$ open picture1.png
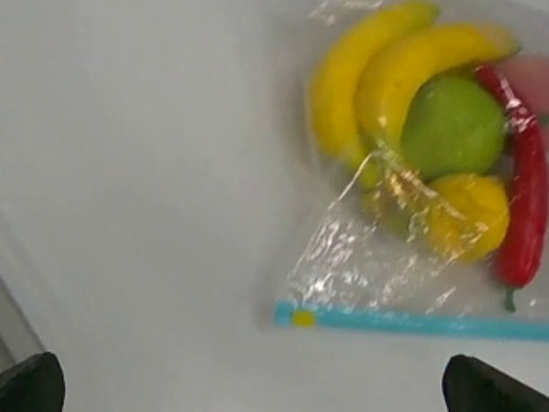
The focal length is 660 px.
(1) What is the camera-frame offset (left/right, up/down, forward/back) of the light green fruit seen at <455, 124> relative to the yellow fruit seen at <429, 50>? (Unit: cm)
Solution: right: 1.9cm, down: 5.1cm and forward: 0.1cm
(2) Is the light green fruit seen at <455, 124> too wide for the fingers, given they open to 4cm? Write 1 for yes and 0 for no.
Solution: 1
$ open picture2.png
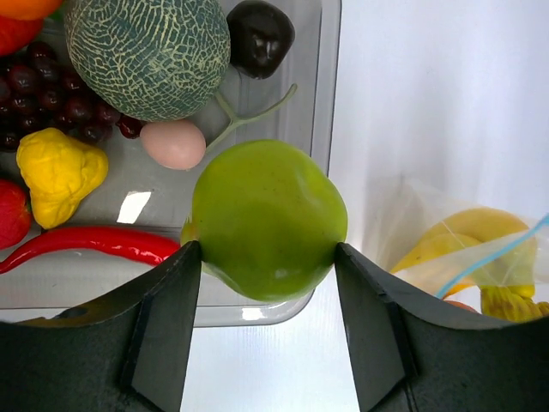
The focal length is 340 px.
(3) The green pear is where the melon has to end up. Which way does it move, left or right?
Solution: right
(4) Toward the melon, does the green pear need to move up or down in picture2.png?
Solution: up
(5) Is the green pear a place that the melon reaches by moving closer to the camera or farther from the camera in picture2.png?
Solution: closer
